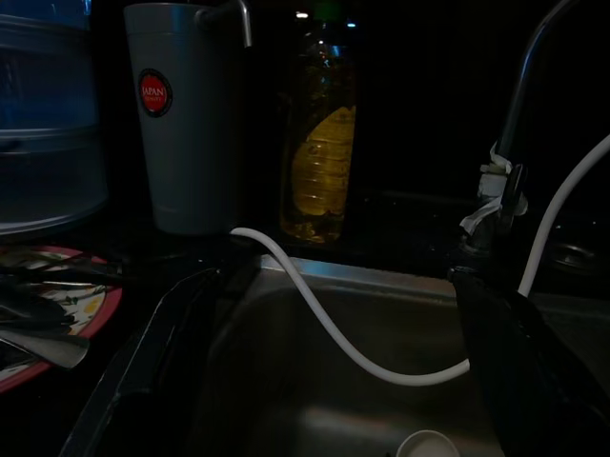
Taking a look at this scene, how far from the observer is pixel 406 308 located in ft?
1.401

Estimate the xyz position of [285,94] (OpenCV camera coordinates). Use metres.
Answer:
(-0.023, -0.150, 0.454)

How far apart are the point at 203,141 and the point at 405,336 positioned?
313mm

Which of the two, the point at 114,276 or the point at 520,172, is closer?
the point at 114,276

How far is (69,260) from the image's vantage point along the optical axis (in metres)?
0.335

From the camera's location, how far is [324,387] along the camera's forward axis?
45.4cm

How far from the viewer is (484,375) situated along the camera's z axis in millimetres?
86

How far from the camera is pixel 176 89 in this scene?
0.388m

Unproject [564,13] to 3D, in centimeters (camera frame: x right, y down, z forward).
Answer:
(23.4, -18.7, 34.5)

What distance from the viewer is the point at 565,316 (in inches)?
15.87

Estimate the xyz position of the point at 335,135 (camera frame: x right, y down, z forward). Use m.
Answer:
(0.035, -0.099, 0.443)

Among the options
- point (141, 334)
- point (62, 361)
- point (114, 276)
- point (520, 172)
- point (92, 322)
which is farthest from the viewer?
point (520, 172)

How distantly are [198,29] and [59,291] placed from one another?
0.267 m

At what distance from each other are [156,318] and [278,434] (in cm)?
43.5

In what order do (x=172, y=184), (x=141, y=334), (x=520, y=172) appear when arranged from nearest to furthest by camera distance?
(x=141, y=334), (x=520, y=172), (x=172, y=184)

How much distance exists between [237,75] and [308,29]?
90 millimetres

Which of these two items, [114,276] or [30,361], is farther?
[114,276]

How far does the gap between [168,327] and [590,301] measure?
1.573 ft

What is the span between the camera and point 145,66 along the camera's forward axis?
388 millimetres

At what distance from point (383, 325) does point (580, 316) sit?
8.06 inches

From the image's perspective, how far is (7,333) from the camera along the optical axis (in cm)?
22.1

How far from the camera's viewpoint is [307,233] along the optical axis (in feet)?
1.568
